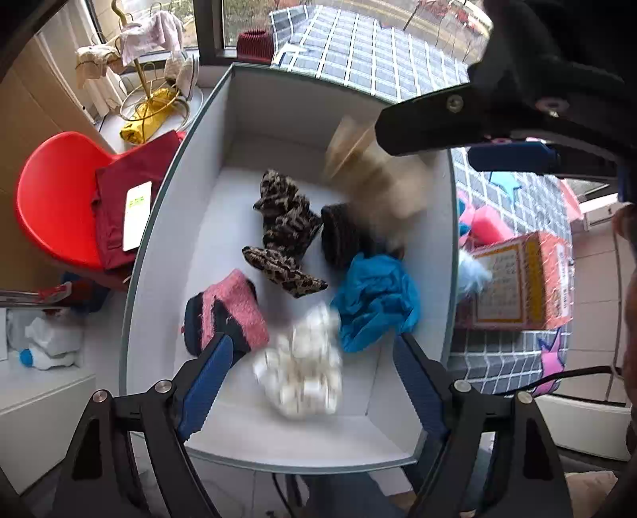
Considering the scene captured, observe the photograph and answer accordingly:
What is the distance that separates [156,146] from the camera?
0.44 m

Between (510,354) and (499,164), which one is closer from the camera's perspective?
(499,164)

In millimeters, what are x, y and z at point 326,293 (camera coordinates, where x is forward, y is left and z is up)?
(227, -13, -20)

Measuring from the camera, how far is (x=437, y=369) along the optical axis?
0.08 metres

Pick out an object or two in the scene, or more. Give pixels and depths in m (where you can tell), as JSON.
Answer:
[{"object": "red chair", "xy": [56, 199]}, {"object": "leopard-print cloth", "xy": [285, 223], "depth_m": 0.174}, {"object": "white dotted cloth", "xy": [303, 375], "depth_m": 0.177}, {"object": "red-orange carton", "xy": [522, 275], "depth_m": 0.139}, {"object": "blue cloth", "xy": [374, 303], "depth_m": 0.183}, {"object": "white open box", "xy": [279, 112], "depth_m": 0.197}]

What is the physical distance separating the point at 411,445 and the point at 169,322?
0.21m

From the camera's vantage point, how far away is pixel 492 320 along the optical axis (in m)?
0.17

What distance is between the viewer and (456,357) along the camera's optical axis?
9.90 inches

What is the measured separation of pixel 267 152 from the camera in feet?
0.77

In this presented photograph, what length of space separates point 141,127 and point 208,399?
3.350ft

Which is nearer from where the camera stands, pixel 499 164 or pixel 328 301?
pixel 499 164

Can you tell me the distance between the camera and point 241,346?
0.18 m

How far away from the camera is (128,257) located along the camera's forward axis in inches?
15.46

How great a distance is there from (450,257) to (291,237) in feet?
0.39

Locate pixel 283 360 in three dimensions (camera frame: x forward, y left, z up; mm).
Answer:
(178, 22, -68)

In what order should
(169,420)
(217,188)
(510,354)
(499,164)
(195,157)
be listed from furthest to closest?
(510,354), (217,188), (195,157), (499,164), (169,420)

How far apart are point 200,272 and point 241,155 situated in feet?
0.42

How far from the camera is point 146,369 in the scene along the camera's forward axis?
0.13m
